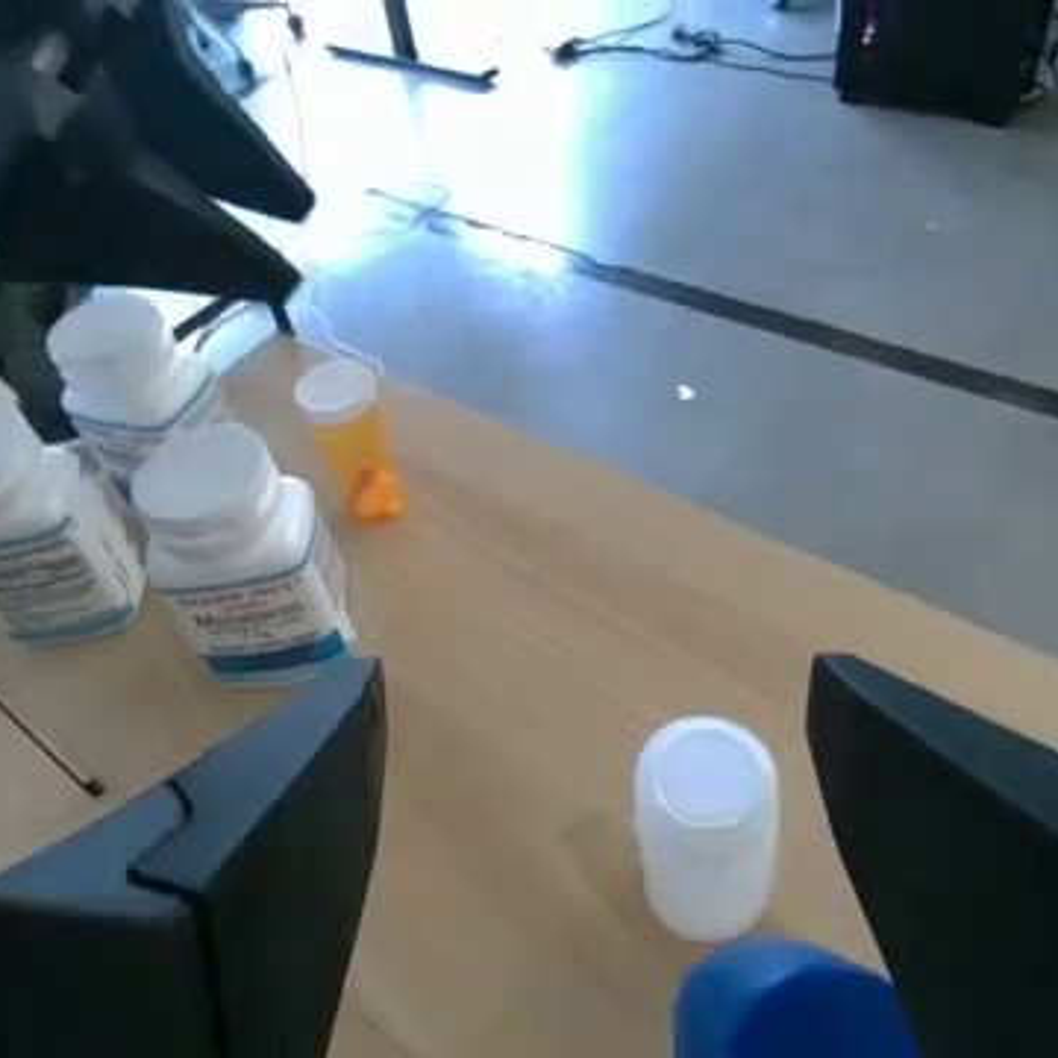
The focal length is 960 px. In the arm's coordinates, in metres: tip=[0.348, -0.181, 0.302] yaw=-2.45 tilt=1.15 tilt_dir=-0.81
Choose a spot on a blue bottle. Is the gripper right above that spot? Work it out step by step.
Blue bottle: at (797, 1009)
Where the gripper would land: (665, 976)
Error right in the picture: about 0.021 m
Error up in the picture: about -0.012 m
Picture right, in the arm's axes = (cos(yaw), sin(yaw)) = (cos(-2.45), sin(-2.45)) = (-0.770, -0.638)
Picture up, in the arm's axes = (-sin(yaw), cos(yaw)) = (0.638, -0.770)
Move = error right * picture right + error up * picture up = 0.021 * (-0.770, -0.638) + (-0.012) * (0.638, -0.770) = (-0.024, -0.004) m
Target = tip + move = (0.348, -0.181) + (-0.024, -0.004) = (0.324, -0.185) m
Distance to move = sqrt((-0.024)^2 + (-0.004)^2) = 0.024 m
Lined up (within 0.02 m)? 0.024 >= 0.02, so no
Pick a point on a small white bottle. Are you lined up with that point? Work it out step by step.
Small white bottle: at (706, 824)
Where the gripper would land: (665, 976)
Error right in the picture: about 0.012 m
Error up in the picture: about 0.033 m
Picture right, in the arm's axes = (cos(yaw), sin(yaw)) = (cos(-2.45), sin(-2.45)) = (-0.770, -0.638)
Picture up, in the arm's axes = (-sin(yaw), cos(yaw)) = (0.638, -0.770)
Move = error right * picture right + error up * picture up = 0.012 * (-0.770, -0.638) + 0.033 * (0.638, -0.770) = (0.012, -0.033) m
Target = tip + move = (0.348, -0.181) + (0.012, -0.033) = (0.360, -0.214) m
Distance to move = sqrt(0.012^2 + (-0.033)^2) = 0.035 m
Lined up (within 0.02 m)? 0.035 >= 0.02, so no
